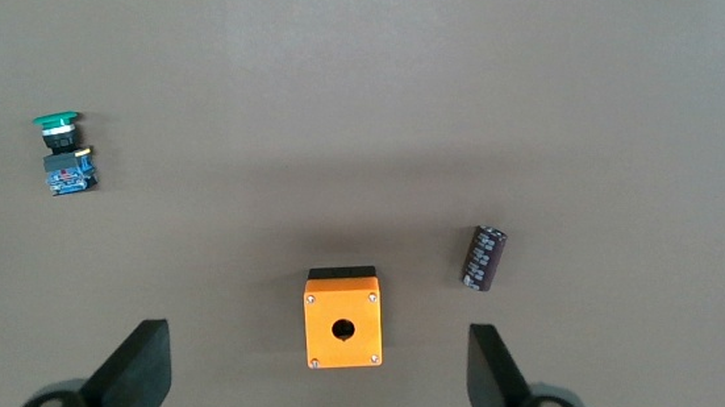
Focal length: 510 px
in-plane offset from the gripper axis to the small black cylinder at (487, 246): 14.7cm right, then 8.0cm down
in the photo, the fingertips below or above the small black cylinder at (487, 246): below
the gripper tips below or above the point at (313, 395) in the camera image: above
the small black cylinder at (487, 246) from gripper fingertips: 38.7cm
